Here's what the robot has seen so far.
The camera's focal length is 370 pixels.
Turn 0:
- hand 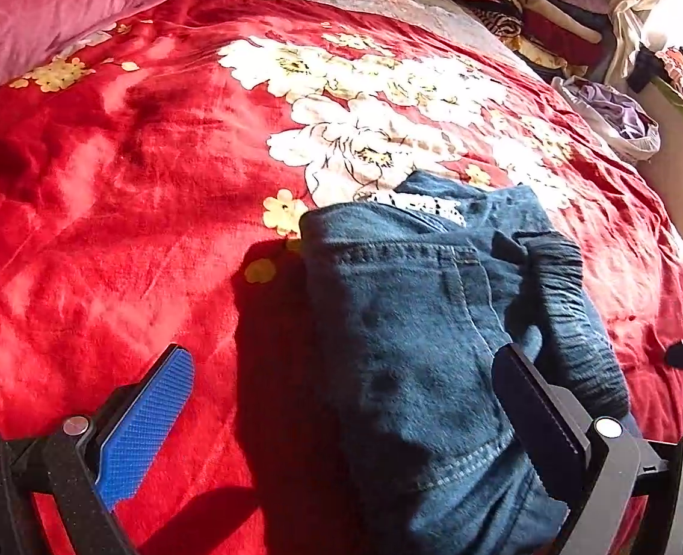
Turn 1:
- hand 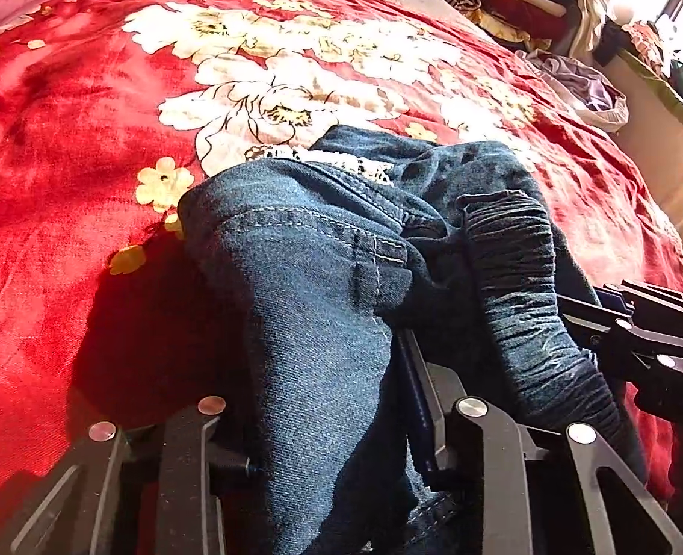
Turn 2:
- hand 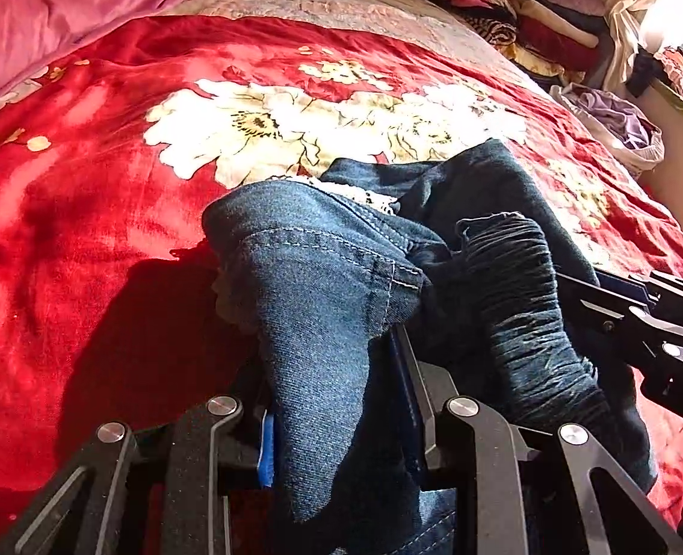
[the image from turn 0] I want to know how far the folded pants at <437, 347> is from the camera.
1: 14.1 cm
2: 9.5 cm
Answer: 1: 14.1 cm
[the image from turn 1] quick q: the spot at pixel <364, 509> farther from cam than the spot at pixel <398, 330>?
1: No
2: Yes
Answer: 1: No
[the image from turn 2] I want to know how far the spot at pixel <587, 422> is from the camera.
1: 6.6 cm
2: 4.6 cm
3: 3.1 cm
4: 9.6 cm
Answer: 4: 9.6 cm
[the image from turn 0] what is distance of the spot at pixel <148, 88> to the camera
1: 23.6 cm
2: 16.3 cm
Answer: 1: 23.6 cm
